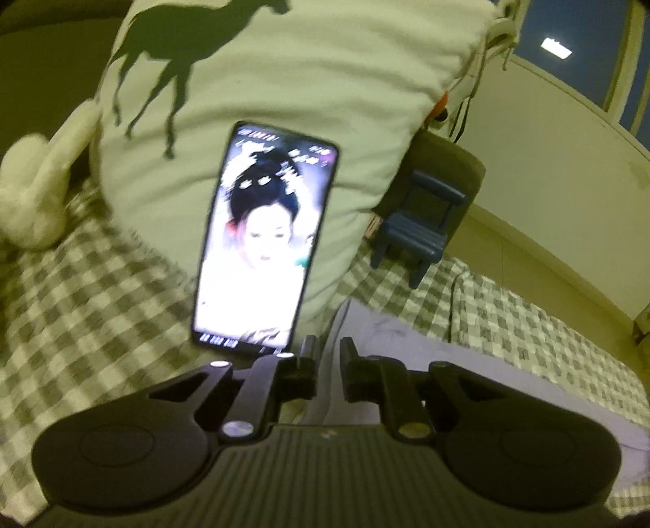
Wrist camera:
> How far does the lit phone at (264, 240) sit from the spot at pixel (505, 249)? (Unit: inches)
Roughly 64 inches
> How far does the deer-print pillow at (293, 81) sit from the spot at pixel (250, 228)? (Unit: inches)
Roughly 4 inches
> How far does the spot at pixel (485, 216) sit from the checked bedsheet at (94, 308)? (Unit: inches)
Roughly 72 inches
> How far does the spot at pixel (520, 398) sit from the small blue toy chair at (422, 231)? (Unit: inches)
Roughly 10 inches
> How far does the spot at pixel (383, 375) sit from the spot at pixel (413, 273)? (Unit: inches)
Roughly 9 inches
